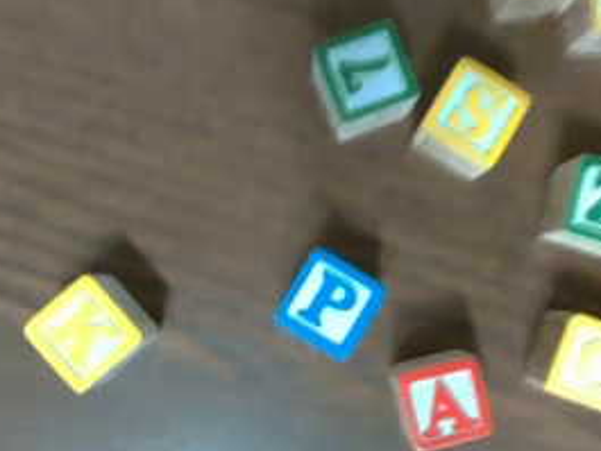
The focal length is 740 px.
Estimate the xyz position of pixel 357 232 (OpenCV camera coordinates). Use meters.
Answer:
(0.023, 0.003, 0.291)

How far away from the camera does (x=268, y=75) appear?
29.7cm

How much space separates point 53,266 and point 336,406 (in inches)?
4.79

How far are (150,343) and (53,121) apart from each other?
9.3 cm

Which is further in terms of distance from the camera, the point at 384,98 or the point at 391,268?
the point at 391,268

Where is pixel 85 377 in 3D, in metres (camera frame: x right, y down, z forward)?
(-0.074, 0.053, 0.258)

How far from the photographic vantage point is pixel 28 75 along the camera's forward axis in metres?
0.30

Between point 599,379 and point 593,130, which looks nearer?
point 599,379

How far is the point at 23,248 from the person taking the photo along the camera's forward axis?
0.29m

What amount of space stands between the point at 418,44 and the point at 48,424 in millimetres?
207

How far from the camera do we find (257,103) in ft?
0.97

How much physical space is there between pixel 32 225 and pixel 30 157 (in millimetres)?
26

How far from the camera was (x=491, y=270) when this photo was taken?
0.947 ft

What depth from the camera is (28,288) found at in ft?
0.95

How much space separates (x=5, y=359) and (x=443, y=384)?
0.545 ft

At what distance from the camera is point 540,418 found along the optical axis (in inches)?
11.15

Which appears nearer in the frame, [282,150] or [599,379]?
[599,379]

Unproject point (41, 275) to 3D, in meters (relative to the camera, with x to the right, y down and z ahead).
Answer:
(-0.098, 0.020, 0.291)

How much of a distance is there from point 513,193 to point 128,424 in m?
0.18

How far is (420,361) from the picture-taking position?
10.75 inches

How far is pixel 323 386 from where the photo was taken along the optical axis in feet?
0.94
